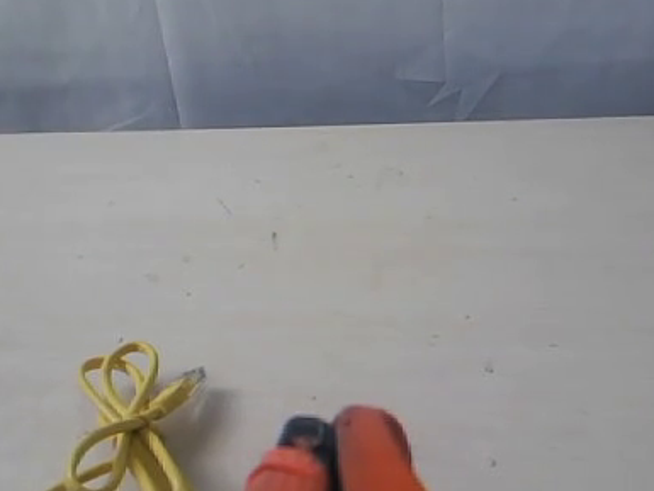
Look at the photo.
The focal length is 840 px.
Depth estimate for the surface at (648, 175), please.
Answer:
Approximately 58.0 centimetres
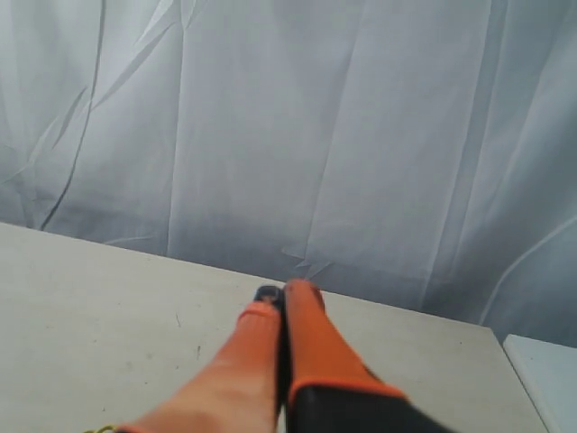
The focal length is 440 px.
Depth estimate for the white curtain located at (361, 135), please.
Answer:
Approximately 67.9 centimetres
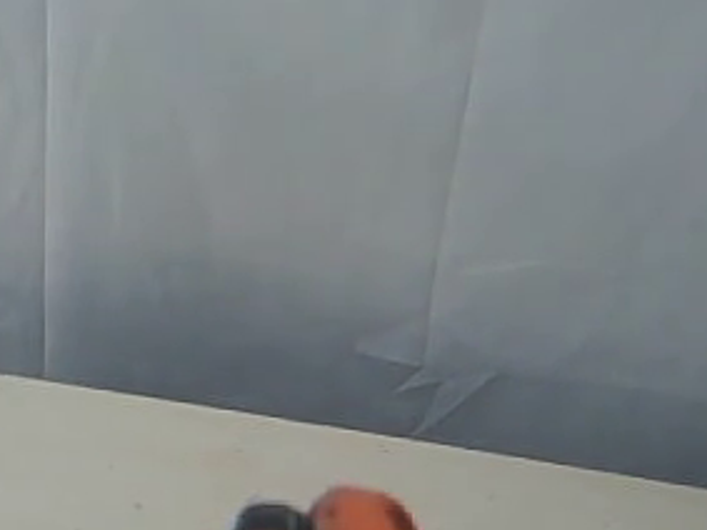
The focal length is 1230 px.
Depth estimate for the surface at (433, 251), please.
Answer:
Approximately 74.8 centimetres
